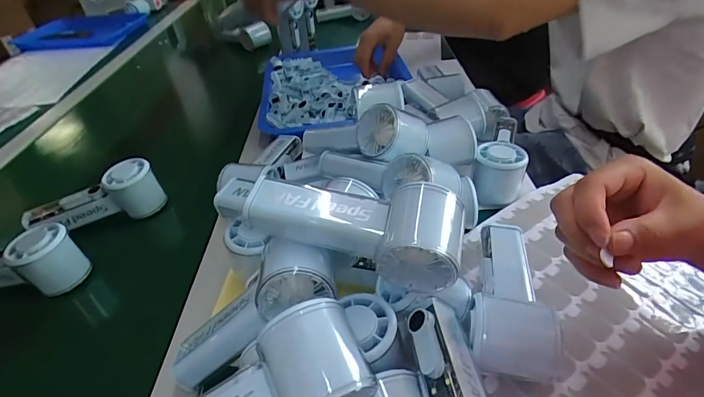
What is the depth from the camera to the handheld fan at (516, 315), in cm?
32.4
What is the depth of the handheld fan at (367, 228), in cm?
28.0
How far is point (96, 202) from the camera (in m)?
0.470
